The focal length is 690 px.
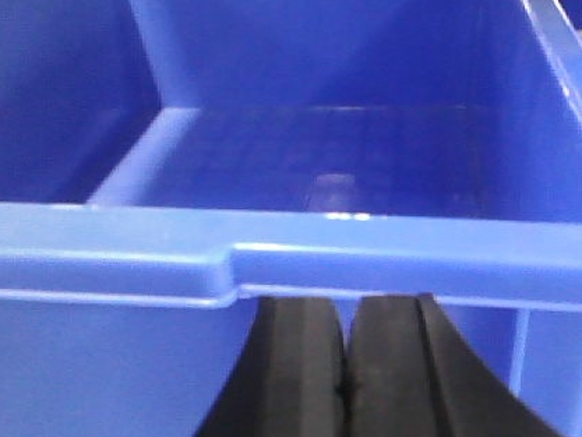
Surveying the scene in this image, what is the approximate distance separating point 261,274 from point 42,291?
0.06 meters

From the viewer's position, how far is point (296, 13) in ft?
1.96

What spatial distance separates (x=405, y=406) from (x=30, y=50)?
1.542 feet

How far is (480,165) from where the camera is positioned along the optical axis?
0.50m

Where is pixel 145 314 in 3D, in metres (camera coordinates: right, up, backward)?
(-0.040, -0.027, -0.200)

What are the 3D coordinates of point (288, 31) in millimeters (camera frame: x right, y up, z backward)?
(-3, 168, -609)

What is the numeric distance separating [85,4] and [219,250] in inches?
17.67

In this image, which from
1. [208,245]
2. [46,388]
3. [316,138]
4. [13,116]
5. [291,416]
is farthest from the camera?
[316,138]

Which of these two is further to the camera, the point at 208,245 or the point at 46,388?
the point at 46,388

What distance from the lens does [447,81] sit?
1.973 feet

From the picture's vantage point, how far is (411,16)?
22.73 inches

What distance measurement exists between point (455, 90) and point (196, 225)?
0.47 meters

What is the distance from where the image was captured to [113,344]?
0.690 feet

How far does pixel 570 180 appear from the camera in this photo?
234 mm

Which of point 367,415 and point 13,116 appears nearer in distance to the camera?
point 367,415

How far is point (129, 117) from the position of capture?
0.63m

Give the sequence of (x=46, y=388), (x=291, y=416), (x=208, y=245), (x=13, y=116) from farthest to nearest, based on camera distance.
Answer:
(x=13, y=116), (x=46, y=388), (x=208, y=245), (x=291, y=416)

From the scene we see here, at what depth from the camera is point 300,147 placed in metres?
0.57

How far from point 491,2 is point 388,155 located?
146mm

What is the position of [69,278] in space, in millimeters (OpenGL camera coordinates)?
(-57, -15, -186)

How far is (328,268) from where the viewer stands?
174mm

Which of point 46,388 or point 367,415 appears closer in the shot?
point 367,415

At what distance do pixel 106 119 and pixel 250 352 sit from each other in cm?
53.8
